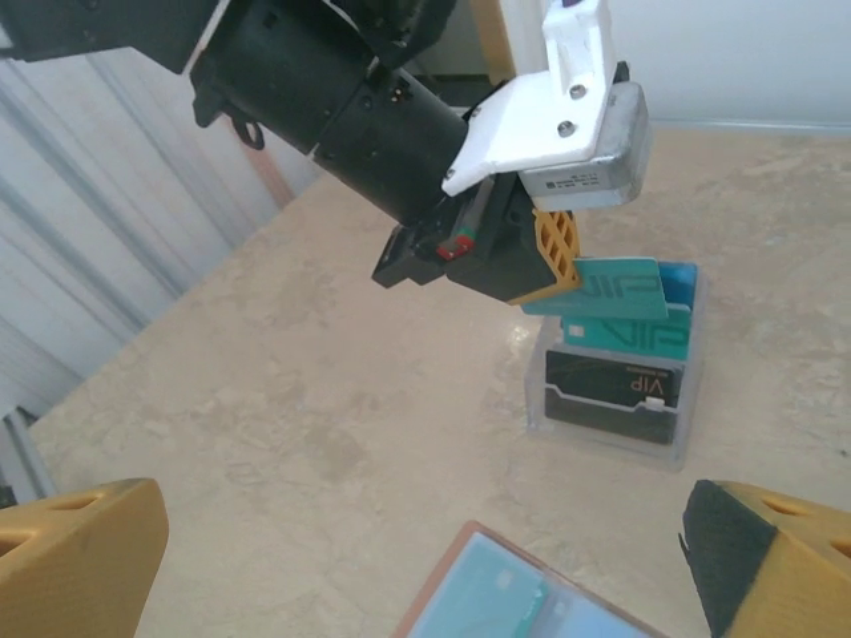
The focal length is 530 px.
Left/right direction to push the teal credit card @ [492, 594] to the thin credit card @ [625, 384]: right.
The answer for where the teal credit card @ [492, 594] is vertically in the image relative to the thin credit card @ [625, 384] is down.
